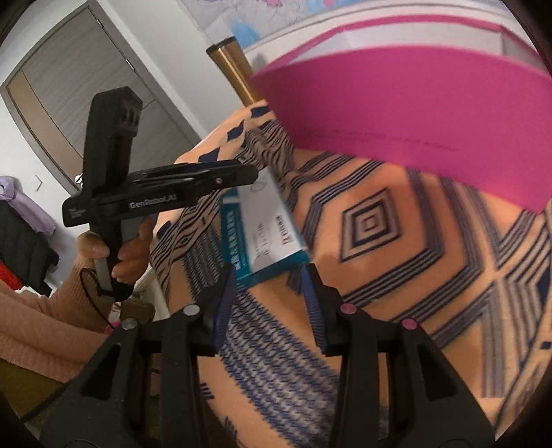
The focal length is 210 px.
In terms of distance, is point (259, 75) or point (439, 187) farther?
point (259, 75)

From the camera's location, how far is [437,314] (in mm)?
78

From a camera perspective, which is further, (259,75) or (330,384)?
(259,75)

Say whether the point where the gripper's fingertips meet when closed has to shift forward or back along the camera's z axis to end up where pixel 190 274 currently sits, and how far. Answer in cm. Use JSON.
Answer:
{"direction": "forward", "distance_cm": 6.6}

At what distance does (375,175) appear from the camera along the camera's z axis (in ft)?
0.532

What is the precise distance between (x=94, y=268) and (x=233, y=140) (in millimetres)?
317

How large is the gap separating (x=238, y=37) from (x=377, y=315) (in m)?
0.706

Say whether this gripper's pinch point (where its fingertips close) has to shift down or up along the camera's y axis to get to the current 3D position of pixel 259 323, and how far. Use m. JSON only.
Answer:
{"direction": "down", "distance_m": 0.036}

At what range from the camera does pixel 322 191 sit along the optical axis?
0.181 metres

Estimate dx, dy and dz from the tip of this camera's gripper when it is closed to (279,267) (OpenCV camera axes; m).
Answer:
(0.007, -0.001, 0.012)

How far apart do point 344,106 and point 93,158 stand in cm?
19.0

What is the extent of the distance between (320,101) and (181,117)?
139.4 centimetres

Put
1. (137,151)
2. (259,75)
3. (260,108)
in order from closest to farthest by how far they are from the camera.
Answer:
(259,75) < (260,108) < (137,151)

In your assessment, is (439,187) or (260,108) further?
(260,108)

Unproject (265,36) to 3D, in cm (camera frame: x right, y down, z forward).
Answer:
(-0.5, -47.1, 40.8)

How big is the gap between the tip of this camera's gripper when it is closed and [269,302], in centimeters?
2.4

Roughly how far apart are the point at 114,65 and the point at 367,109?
1.545 metres

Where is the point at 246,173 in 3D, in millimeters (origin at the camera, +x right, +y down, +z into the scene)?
(-18, -36, 178)

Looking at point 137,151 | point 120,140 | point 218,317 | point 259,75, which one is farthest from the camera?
point 137,151

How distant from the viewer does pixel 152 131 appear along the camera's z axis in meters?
1.171

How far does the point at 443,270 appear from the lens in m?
0.090

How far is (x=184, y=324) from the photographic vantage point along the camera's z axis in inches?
2.66

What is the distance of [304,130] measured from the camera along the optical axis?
0.204m

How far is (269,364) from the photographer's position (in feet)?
0.349

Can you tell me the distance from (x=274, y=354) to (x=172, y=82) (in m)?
1.461

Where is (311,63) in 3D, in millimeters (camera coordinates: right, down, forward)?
(32, -112, 124)

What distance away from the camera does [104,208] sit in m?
0.109
